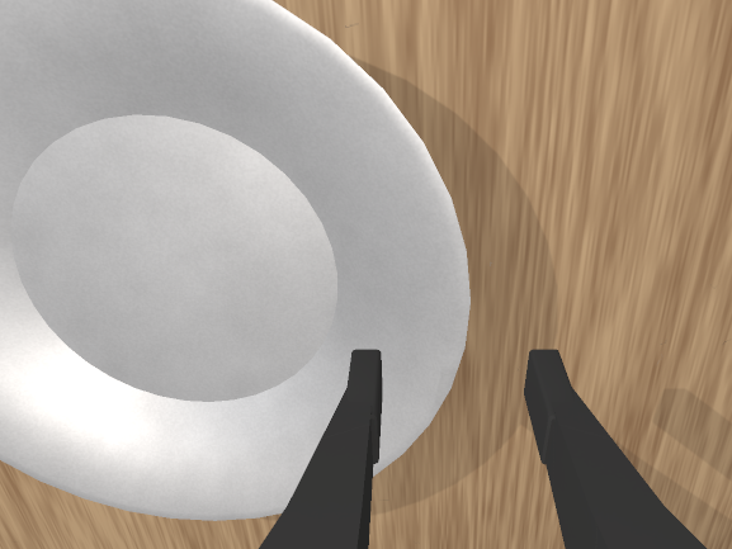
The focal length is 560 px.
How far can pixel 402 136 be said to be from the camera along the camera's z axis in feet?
0.378

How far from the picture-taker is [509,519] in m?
0.198

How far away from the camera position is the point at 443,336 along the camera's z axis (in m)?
0.140

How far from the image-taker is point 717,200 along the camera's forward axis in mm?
136

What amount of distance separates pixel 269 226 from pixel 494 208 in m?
0.058

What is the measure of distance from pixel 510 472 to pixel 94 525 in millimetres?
155

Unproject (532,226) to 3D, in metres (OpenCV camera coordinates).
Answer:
(0.044, -0.013, 0.143)

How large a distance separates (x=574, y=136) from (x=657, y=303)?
2.19 inches

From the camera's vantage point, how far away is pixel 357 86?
11.1cm

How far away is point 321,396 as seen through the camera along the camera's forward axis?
16.5cm

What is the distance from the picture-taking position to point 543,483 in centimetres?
18.8

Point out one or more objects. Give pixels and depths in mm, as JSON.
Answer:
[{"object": "plate", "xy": [175, 233], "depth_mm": 148}]

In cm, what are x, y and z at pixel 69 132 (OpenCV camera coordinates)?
(-7.1, -3.4, 13.7)

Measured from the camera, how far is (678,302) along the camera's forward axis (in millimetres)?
151
